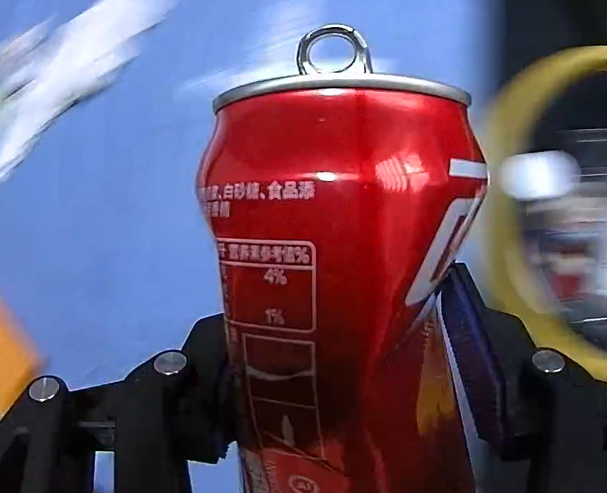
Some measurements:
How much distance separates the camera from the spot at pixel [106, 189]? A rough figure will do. 28 centimetres
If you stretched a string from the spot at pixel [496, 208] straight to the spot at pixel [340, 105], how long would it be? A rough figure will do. 20 centimetres
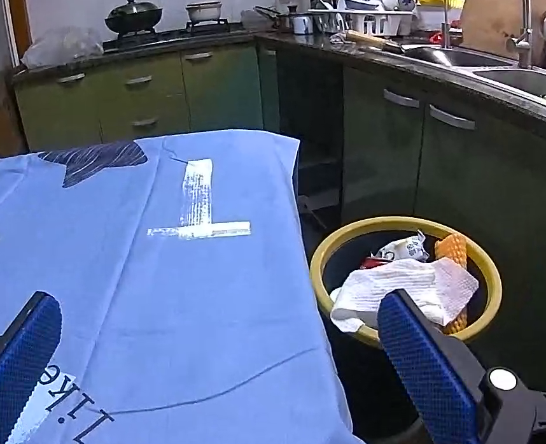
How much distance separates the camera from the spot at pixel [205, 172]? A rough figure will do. 56 centimetres
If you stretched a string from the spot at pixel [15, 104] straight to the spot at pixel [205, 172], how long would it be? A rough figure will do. 166 centimetres
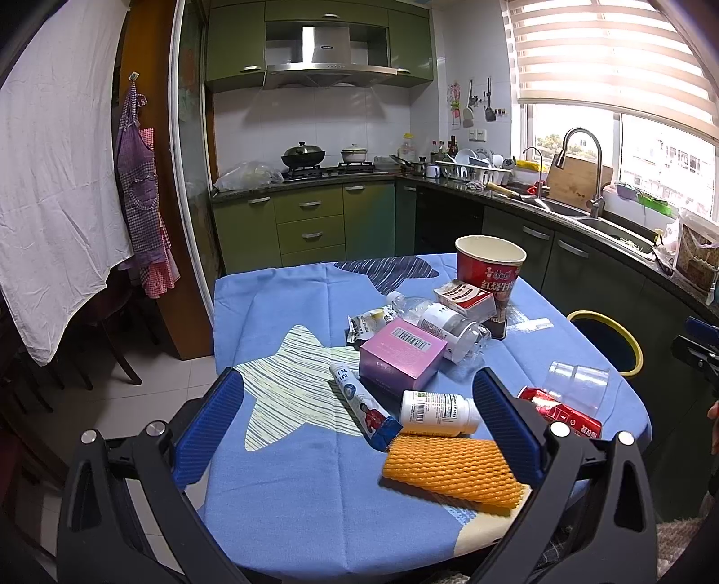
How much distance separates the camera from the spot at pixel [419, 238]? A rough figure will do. 173 centimetres
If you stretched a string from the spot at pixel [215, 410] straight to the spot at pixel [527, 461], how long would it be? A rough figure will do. 10 centimetres
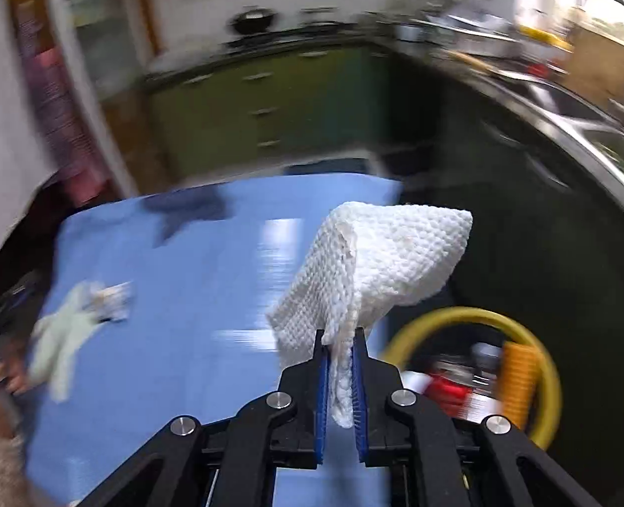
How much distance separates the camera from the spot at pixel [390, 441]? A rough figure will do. 6 centimetres
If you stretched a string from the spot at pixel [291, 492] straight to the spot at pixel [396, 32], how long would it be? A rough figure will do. 173 centimetres
